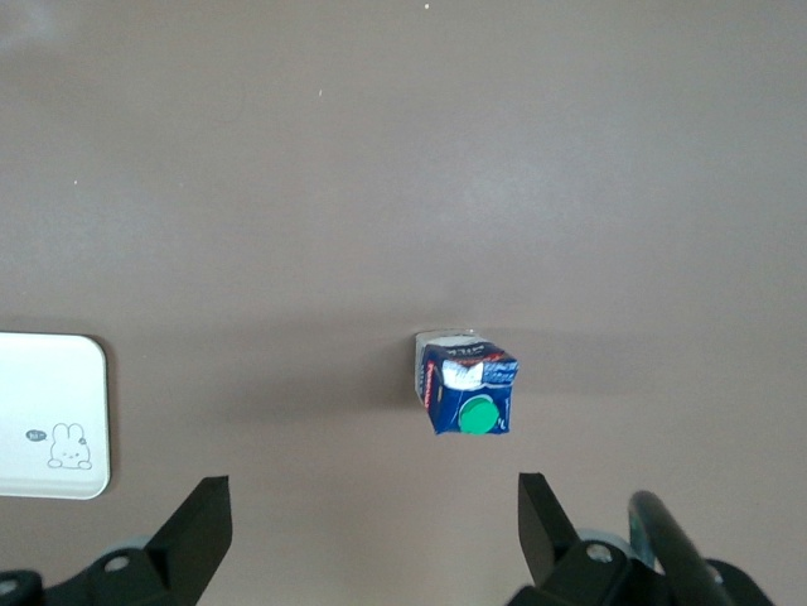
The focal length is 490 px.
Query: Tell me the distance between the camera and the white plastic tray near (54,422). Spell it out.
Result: sixty-three centimetres
